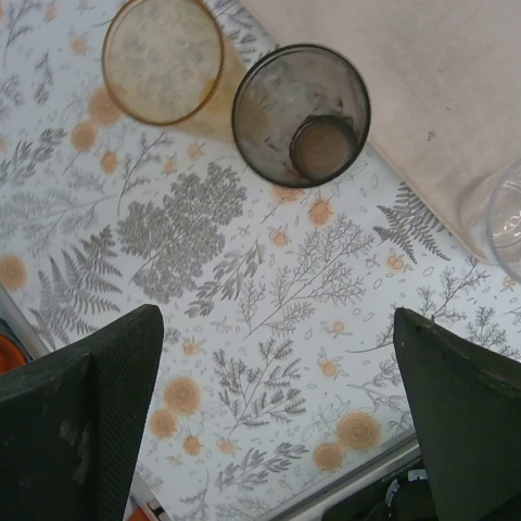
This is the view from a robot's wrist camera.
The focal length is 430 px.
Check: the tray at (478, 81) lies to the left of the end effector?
No.
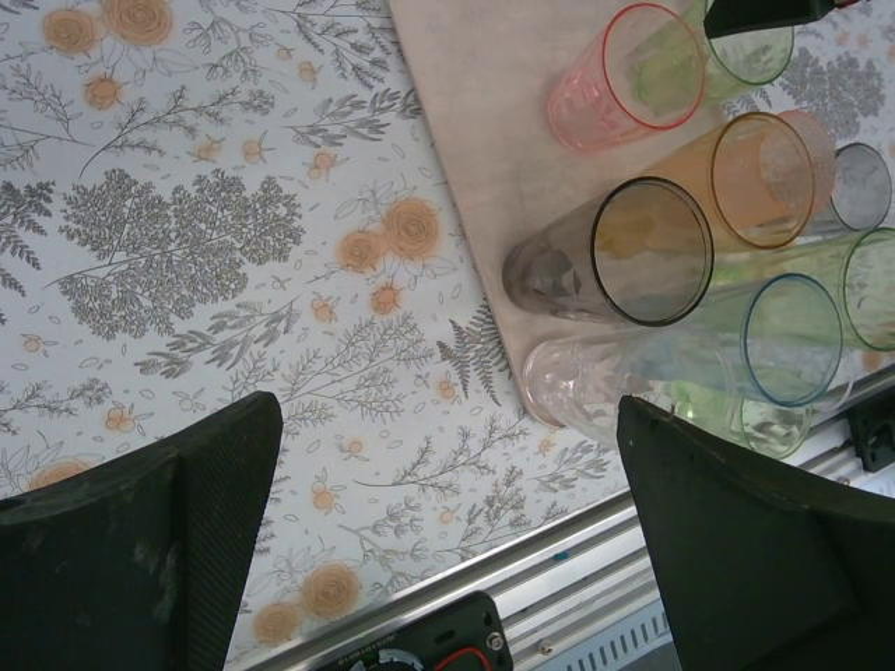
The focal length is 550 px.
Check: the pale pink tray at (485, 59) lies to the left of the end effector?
No.
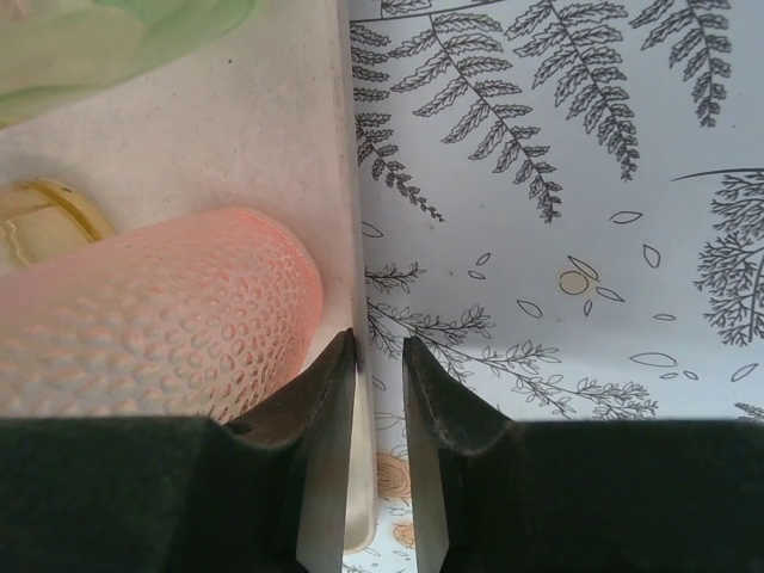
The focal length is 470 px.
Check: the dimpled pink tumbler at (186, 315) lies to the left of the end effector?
Yes.
